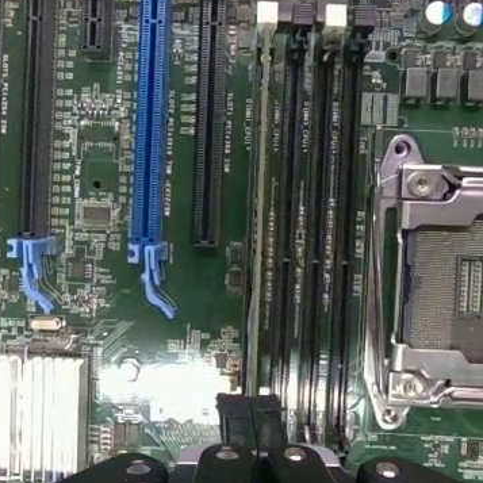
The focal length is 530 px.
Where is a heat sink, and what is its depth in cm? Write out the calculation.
Pixel: (18, 411)
Endpoints: (20, 355), (20, 478)
Apparent span = 478 - 355 = 123 px
Physical span ~ 4.5 cm
Distance = focal length * physical span / apparent span = 530 * 4.5 / 123 = 19.4 cm
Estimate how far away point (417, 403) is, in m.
0.183
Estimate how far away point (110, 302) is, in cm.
19.0
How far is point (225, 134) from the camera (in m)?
0.188
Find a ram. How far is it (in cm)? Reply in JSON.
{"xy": [260, 222], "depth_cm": 18.7}
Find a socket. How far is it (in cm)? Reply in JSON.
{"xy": [482, 276], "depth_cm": 18.3}
